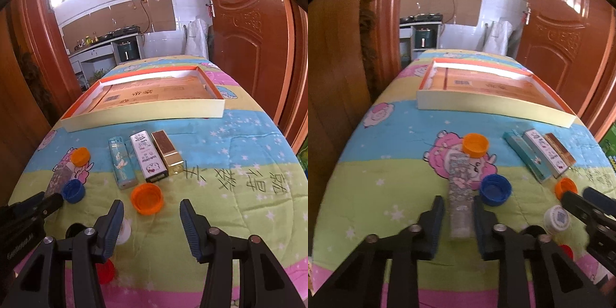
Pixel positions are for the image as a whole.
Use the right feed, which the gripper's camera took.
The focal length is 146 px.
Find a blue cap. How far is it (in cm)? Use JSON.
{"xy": [496, 189], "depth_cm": 13.6}
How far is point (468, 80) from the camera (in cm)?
29.5
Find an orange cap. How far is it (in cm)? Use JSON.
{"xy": [475, 144], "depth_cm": 16.4}
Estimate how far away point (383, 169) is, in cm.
13.9
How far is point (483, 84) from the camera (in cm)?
28.6
